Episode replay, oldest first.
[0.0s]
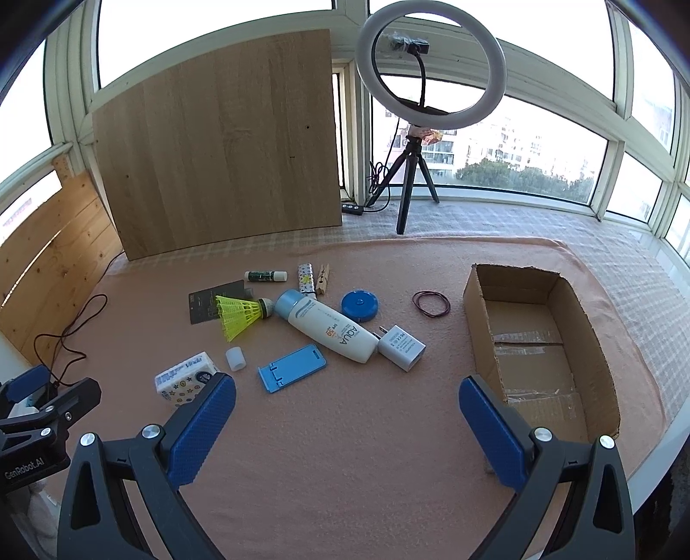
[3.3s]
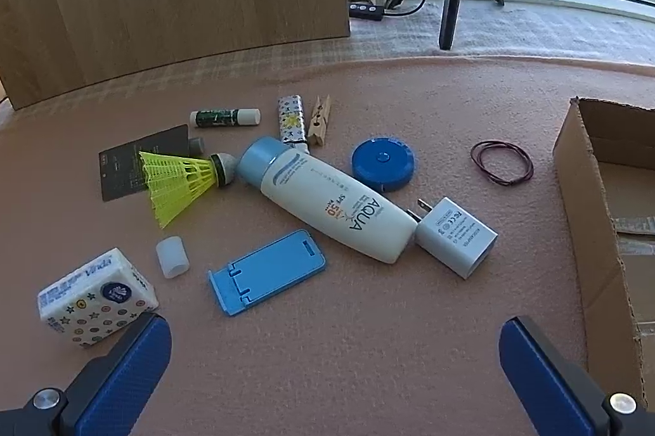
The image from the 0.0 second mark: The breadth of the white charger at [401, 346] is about 51 millimeters.
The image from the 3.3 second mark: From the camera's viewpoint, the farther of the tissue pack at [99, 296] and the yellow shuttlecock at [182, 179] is the yellow shuttlecock.
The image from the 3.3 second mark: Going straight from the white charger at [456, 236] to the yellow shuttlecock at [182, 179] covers 202 millimeters.
